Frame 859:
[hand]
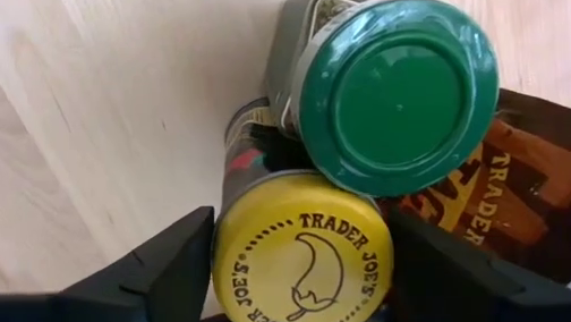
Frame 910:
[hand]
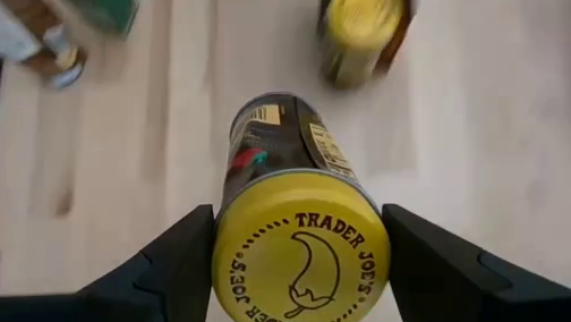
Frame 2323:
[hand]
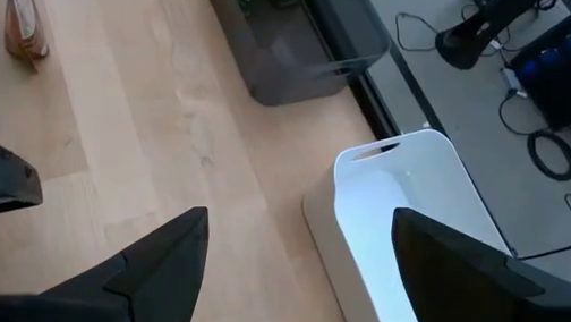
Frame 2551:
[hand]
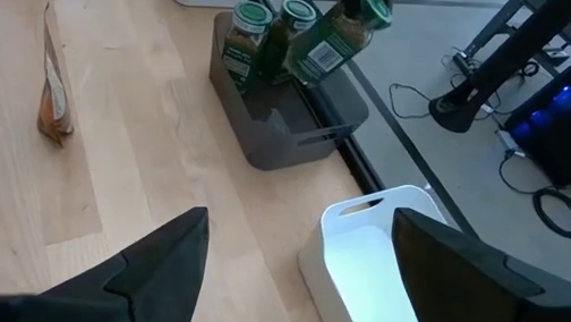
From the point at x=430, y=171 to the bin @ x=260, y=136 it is 160.5 cm.
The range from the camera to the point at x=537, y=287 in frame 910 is 6.3 cm.
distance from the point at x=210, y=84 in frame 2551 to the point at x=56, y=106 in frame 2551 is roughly 20.6 cm
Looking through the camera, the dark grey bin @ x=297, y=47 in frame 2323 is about 44.0 cm away.
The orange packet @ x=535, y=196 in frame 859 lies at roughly 9.2 cm from the camera.
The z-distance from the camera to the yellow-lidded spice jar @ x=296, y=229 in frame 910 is 8.8 cm.
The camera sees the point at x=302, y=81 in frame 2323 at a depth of 35.9 cm.
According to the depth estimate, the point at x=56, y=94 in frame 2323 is 31.0 cm from the camera.
